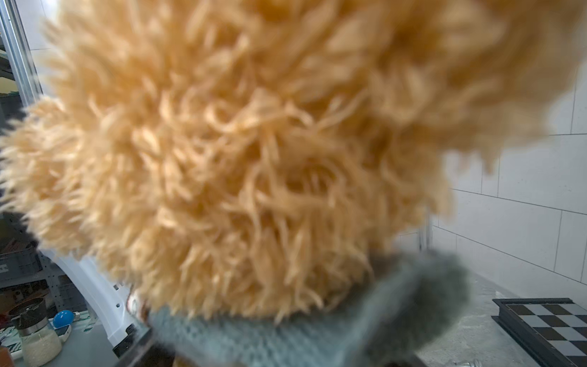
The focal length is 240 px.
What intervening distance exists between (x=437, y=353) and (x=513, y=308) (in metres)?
0.176

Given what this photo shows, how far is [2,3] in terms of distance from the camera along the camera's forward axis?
22.61 inches

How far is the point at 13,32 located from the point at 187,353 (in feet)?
3.339

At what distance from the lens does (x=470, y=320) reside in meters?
0.527

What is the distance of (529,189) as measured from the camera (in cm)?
56.6

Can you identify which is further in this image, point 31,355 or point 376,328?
point 31,355

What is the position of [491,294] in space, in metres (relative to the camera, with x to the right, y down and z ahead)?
(0.449, 0.241, 0.598)

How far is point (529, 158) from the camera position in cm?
55.9

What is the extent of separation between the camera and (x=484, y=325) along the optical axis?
512mm

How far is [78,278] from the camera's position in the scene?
326mm

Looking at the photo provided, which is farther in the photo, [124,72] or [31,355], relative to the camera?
[31,355]

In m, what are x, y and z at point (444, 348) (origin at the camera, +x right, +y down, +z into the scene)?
(0.273, 0.284, 0.462)

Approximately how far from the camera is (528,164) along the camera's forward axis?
0.564 m

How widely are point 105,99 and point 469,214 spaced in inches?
32.54

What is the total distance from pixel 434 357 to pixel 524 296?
30.4 cm

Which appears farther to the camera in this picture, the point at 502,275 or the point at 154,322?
the point at 502,275

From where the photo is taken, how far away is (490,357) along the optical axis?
0.443 metres

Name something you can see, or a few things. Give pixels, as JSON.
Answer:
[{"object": "chessboard", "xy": [562, 336]}]
